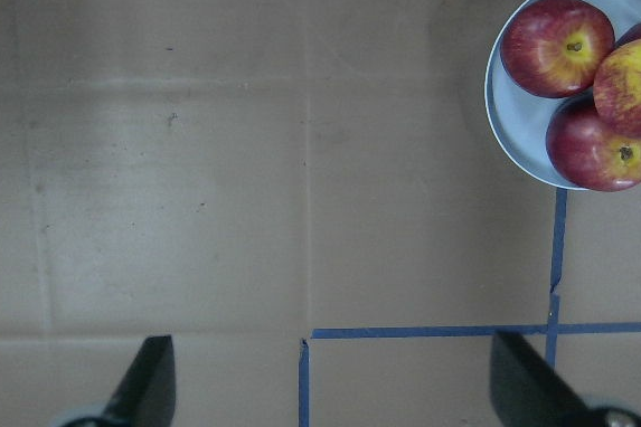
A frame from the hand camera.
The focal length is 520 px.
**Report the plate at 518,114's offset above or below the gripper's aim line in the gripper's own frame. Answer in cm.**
up: 6.7 cm

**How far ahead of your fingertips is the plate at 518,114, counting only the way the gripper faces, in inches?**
12.4 in

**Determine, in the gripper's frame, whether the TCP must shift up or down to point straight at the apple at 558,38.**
up

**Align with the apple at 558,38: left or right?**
right

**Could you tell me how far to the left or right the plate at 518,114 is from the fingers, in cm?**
right: 18.9 cm

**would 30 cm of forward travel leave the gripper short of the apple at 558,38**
nope

